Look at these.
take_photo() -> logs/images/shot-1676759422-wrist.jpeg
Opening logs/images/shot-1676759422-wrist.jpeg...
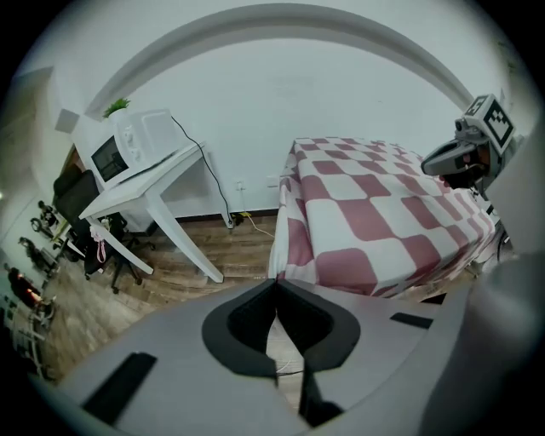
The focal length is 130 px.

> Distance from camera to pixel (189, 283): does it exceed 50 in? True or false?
false
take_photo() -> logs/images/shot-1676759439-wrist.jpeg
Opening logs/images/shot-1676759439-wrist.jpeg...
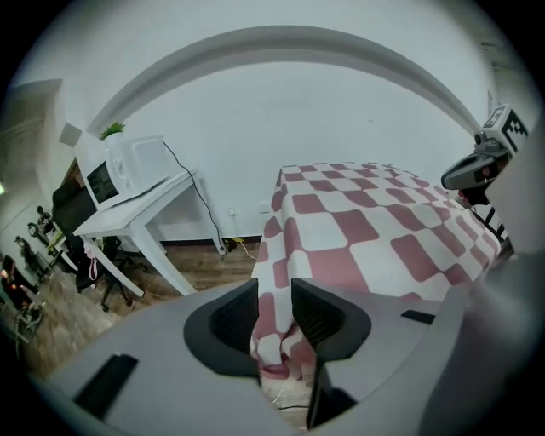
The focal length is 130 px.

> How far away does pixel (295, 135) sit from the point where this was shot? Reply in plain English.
Pixel (295, 135) has a depth from the camera of 27 in.
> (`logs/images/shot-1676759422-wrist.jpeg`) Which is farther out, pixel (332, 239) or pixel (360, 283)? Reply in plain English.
Checking pixel (332, 239) against pixel (360, 283), the farther from the camera turns out to be pixel (332, 239).
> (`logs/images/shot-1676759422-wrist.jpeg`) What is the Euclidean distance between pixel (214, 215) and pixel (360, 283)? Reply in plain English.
In the real scene, pixel (214, 215) and pixel (360, 283) are separated by 50 in, point to point.
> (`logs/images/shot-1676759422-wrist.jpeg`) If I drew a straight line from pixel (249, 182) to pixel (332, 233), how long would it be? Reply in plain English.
The actual distance between pixel (249, 182) and pixel (332, 233) is close to 36 in.
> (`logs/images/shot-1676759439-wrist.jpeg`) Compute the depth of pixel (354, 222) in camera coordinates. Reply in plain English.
Pixel (354, 222) sits 8 in from the camera.
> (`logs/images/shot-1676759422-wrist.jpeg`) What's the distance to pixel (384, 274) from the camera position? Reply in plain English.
From where the picture was taken, pixel (384, 274) is about 5 in away.
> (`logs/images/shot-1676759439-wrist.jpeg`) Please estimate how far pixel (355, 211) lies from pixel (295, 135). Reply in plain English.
distance from pixel (355, 211) to pixel (295, 135) is roughly 26 in
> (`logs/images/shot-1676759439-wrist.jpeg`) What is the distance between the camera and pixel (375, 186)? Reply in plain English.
The camera sees pixel (375, 186) at a depth of 12 in.
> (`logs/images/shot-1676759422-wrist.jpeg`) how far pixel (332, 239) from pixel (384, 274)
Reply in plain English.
Measured point to point, pixel (332, 239) and pixel (384, 274) are 3 in apart.
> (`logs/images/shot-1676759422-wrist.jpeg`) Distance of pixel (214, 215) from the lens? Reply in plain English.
Seen from the camera, pixel (214, 215) lies at a depth of 46 in.
